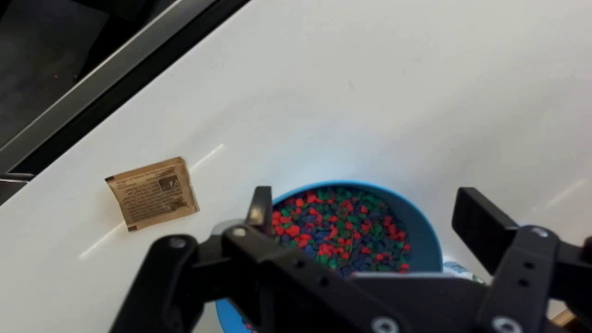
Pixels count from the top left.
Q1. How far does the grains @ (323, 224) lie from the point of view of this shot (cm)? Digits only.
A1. 27.0

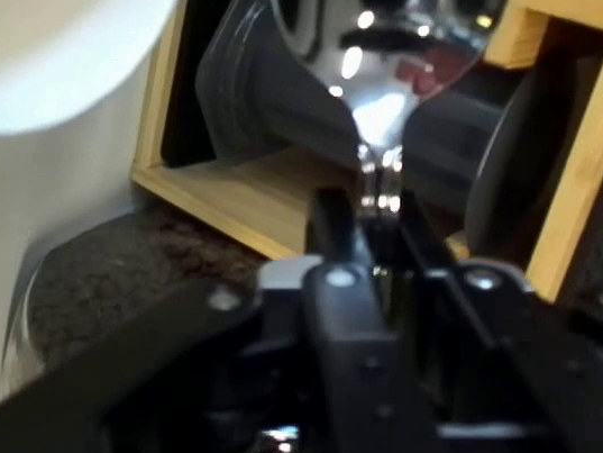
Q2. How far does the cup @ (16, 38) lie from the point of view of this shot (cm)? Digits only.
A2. 20.3

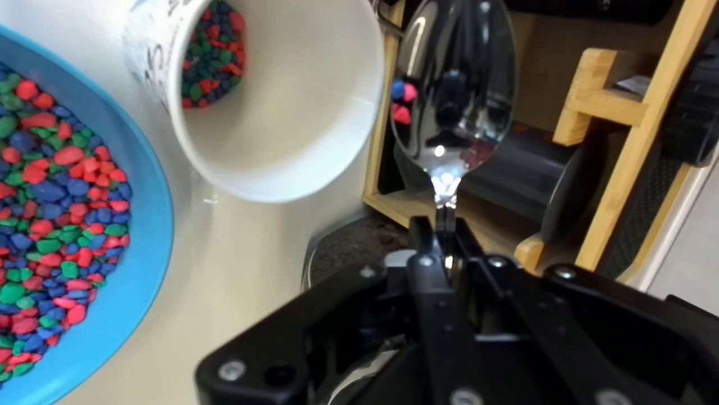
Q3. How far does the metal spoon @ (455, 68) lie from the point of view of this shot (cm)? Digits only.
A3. 13.8

